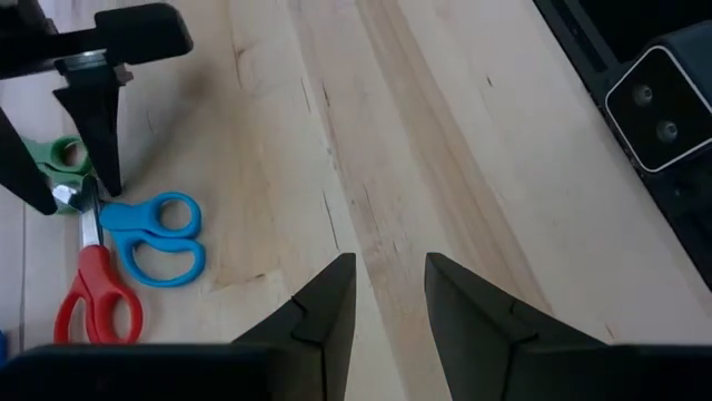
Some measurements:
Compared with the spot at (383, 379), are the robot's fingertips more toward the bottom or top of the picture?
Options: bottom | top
top
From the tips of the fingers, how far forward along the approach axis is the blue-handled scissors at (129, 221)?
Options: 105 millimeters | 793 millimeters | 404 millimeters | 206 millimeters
105 millimeters
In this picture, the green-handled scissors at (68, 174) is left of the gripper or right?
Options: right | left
left
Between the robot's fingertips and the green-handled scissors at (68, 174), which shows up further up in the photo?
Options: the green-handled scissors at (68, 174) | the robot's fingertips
the green-handled scissors at (68, 174)
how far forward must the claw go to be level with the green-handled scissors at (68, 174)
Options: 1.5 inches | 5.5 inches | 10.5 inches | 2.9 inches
5.5 inches
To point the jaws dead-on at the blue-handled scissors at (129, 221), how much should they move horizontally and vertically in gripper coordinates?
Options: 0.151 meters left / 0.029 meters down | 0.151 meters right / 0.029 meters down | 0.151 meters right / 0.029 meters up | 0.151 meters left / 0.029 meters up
0.151 meters left / 0.029 meters down
